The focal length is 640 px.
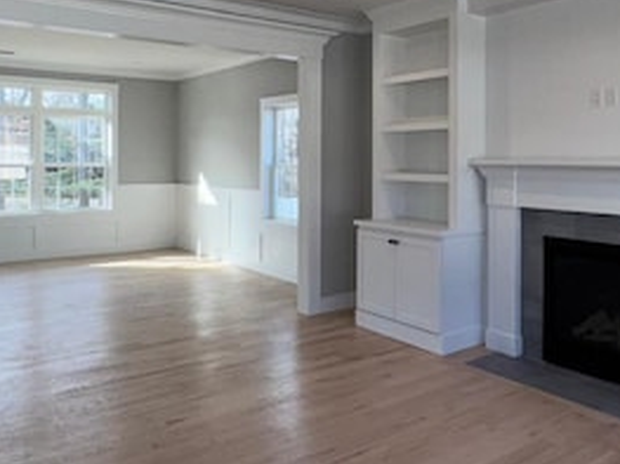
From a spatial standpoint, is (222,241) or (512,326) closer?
(512,326)

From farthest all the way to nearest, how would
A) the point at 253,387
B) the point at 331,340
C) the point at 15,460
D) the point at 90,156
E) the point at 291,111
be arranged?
1. the point at 90,156
2. the point at 291,111
3. the point at 331,340
4. the point at 253,387
5. the point at 15,460

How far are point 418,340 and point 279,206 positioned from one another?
138 inches

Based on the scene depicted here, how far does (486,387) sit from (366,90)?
3048 millimetres

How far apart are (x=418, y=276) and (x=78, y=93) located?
6489 millimetres

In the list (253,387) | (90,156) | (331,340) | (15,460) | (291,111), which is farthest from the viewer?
(90,156)

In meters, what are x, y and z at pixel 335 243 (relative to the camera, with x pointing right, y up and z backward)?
(0.28, -0.07, -5.88)

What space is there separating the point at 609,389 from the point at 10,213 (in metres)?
7.81

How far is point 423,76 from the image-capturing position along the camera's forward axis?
470 cm

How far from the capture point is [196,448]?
10.8 feet

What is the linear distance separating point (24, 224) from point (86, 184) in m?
0.96

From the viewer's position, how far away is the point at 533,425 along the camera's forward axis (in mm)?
3328

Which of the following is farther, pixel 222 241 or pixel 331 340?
pixel 222 241

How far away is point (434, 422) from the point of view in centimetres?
343

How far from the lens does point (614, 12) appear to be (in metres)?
3.66

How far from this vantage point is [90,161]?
9.54 meters

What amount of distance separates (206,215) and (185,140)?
133 cm

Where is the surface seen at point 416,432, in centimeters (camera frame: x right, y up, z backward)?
(56, -98, -333)

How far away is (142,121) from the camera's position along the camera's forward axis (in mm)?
9701

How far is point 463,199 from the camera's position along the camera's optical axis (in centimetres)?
456

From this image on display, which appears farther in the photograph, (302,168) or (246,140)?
(246,140)

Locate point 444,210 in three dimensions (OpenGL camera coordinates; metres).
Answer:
(1.14, 0.19, -5.21)

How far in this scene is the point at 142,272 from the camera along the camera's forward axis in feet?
26.6
